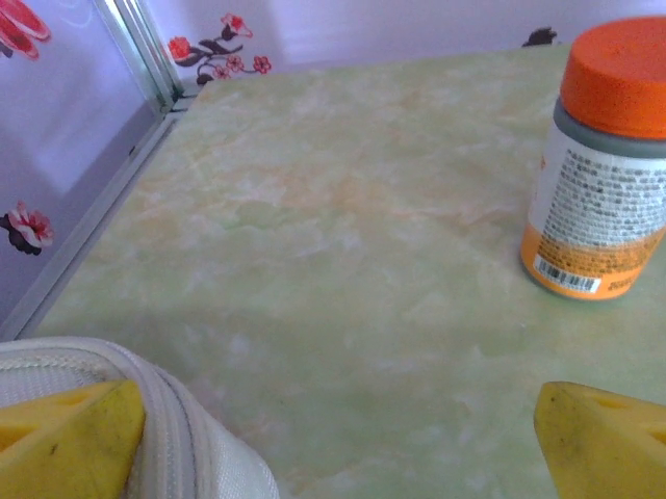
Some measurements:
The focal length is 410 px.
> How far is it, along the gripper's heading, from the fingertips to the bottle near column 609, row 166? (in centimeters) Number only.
6.7
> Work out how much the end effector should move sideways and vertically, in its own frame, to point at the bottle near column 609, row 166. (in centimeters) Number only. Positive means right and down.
[+9.2, -3.0]
